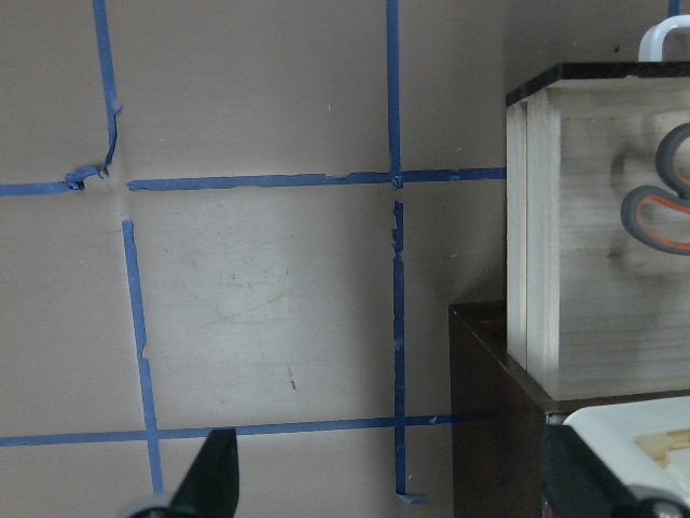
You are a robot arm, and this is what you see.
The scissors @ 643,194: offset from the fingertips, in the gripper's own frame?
Right by 0.188 metres, up by 0.082 metres and forward by 0.193 metres.
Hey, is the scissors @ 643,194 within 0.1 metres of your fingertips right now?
No.
